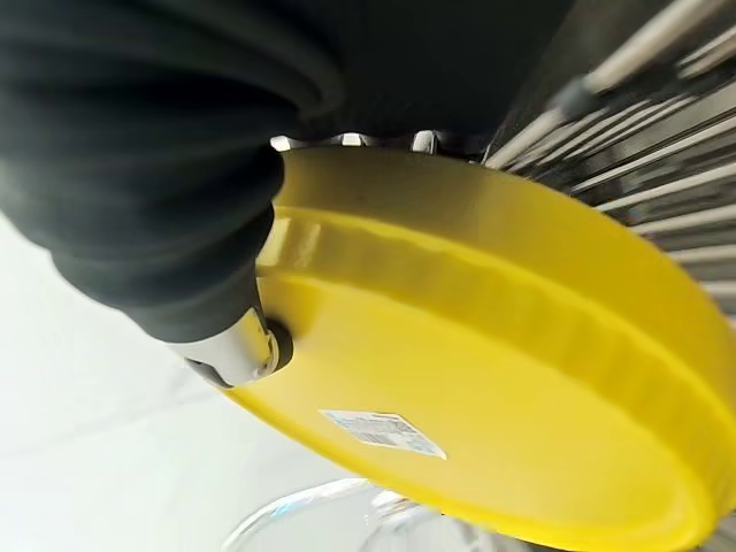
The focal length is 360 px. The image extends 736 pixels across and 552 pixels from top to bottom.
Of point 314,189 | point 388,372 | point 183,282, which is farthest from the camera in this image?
point 388,372

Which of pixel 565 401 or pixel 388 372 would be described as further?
pixel 388 372

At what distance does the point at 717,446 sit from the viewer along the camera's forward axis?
0.258ft

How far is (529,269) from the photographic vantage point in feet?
0.231

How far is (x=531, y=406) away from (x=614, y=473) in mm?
38

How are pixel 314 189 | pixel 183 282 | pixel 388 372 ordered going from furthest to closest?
1. pixel 388 372
2. pixel 314 189
3. pixel 183 282

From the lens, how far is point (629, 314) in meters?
0.071

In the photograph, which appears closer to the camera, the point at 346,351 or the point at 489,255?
the point at 489,255

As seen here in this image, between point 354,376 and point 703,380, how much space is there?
93 millimetres

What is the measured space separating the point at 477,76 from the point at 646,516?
14.4 centimetres

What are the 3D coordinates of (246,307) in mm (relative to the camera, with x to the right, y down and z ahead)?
(-24, 3, 85)

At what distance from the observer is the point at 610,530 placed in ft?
0.456

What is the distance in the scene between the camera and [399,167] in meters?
0.083

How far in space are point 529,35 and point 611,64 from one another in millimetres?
145

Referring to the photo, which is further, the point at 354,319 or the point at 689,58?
the point at 689,58

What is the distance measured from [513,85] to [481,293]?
4.5 cm

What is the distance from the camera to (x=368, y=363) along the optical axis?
12.0 cm

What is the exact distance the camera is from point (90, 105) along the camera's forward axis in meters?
0.042

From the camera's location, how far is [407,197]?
0.079 meters

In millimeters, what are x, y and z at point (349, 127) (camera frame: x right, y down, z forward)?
(0, -37, 80)

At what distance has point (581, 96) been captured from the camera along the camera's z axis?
18.4 centimetres

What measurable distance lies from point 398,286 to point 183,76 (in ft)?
0.160

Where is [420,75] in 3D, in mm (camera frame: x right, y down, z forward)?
(13, -41, 68)
